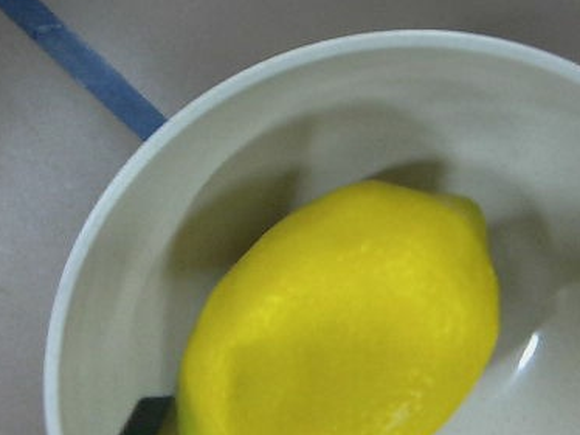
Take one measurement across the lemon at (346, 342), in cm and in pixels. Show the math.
Actual size ≈ 7.1 cm
Edge pixels: (199, 317), (484, 366)
Size in the image = √((484 - 199)² + (366 - 317)²) = 289 px
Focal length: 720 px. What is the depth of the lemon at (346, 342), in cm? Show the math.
Depth = focal length × actual size / size in the image = 720 × 7.1 / 289 = 17.7 cm
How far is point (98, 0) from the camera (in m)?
0.219
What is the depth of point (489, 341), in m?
0.178
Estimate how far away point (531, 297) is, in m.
0.220
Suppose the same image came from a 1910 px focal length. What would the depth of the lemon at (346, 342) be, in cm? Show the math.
Depth = focal length × actual size / size in the image = 1910 × 7.1 / 289 = 46.9 cm
